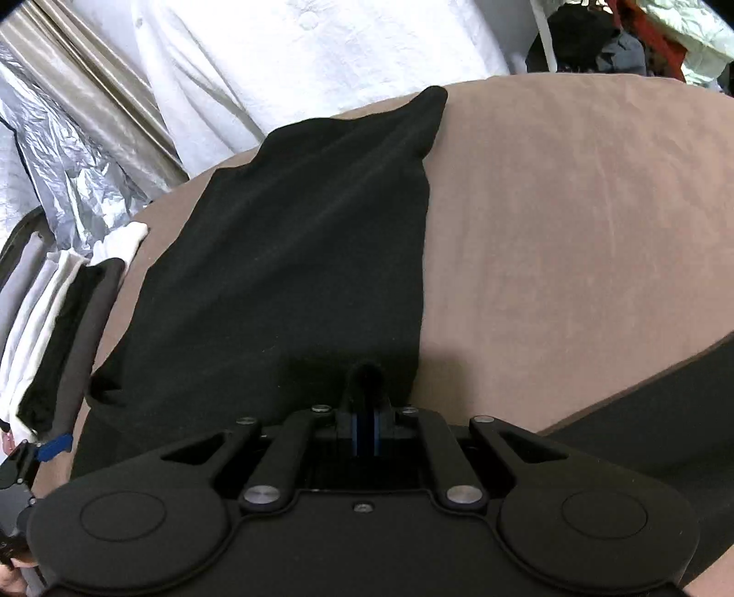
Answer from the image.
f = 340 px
Prompt: I'm trying to tell which is farther from the camera, pixel (541, 405) or the black garment at (294, 257).
Response: the black garment at (294, 257)

Prompt: Work out how far pixel (362, 178) is from the camera's viewpoint. Measure in cm. A rough figure will do.
Response: 26 centimeters

Prompt: Please compare pixel (308, 132) and pixel (391, 366) and say which is nearer to the camera.
Response: pixel (391, 366)

Prompt: From this vantage point, how far off is the brown table at (574, 230) (cm)? A rough figure will do.
Response: 18 centimeters

Prompt: Guess how far pixel (444, 312) is from the lens. Measure in cm. A rough figure will do.
Response: 19 centimeters

Prompt: what depth is pixel (569, 298) at
Measure in cm. A rough figure will do.
Response: 16 centimeters

